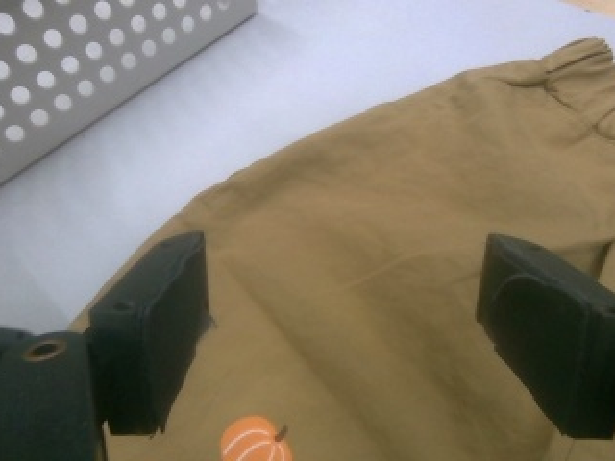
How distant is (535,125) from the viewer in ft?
0.72

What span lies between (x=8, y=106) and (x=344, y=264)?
188 millimetres

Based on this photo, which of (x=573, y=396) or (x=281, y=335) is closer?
(x=573, y=396)

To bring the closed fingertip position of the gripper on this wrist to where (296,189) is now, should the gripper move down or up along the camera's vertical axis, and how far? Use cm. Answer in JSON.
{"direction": "up", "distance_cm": 2.9}

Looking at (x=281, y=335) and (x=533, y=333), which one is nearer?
(x=533, y=333)

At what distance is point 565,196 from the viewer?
7.66 inches

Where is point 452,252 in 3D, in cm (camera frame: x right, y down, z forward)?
(6.4, 1.0, 18.5)

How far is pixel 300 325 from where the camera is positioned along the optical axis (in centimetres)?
17.4

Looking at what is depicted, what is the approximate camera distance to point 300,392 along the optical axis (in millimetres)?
160

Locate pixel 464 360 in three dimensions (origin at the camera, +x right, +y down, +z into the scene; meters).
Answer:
(0.060, 0.050, 0.160)

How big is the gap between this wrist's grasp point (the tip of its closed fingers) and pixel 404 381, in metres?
0.07

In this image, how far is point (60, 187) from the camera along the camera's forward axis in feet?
0.74

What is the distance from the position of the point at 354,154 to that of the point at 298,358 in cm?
10.9

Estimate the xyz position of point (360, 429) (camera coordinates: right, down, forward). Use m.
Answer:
(0.019, 0.073, 0.151)

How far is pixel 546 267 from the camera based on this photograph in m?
0.08

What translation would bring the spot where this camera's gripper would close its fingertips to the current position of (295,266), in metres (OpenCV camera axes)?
(-0.014, 0.007, 0.076)

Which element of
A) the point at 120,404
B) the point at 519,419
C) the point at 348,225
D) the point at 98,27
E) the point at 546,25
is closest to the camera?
the point at 120,404

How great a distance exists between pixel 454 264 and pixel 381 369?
0.186 ft

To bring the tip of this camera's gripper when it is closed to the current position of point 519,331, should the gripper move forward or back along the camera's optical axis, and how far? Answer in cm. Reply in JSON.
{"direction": "back", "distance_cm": 2.9}

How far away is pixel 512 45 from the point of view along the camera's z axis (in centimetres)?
25.4

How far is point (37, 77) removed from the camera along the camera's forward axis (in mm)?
212

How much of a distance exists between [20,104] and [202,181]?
102mm

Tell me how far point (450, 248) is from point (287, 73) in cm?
14.9

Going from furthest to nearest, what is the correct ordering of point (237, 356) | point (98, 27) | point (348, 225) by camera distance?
point (98, 27), point (348, 225), point (237, 356)

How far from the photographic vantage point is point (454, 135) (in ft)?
0.72

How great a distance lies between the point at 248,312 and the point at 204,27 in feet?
0.64

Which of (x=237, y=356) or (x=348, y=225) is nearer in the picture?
(x=237, y=356)
